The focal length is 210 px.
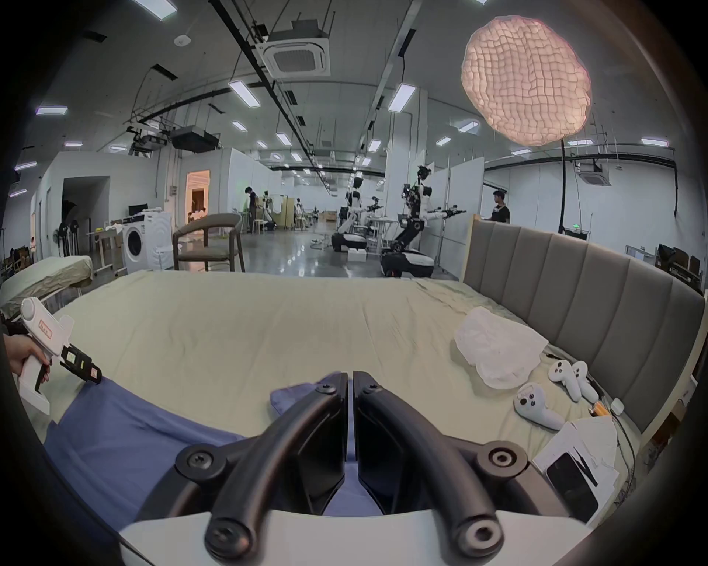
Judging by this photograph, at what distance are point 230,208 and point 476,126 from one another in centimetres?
916.3

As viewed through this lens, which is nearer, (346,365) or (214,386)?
(214,386)

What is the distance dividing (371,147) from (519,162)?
538.4 cm

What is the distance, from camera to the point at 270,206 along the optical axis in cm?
671.3

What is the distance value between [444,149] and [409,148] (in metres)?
2.700

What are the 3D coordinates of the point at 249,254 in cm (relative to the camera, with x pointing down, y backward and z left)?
(-58.0, -377.4, 205.5)

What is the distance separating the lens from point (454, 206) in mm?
2337

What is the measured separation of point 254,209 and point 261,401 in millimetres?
7237

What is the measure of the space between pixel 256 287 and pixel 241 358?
43.6cm

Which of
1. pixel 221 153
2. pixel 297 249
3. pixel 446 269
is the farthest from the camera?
pixel 221 153

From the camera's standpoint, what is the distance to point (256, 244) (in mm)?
4635

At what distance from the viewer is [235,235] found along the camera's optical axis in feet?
4.890

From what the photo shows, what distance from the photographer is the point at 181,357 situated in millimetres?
340

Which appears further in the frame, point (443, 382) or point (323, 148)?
point (323, 148)

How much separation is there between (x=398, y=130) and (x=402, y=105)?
182.9 centimetres

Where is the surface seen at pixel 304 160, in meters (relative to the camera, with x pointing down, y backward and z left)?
(-4.753, -7.061, 1.929)

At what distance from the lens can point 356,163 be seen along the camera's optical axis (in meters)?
7.144

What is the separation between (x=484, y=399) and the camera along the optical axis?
322 mm

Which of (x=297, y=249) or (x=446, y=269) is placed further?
(x=297, y=249)

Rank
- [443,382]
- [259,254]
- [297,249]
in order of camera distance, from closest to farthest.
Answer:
[443,382]
[259,254]
[297,249]

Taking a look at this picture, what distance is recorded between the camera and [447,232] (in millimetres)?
3174

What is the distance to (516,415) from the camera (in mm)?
269

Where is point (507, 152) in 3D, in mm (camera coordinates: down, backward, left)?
(-4883, -5426, -5699)
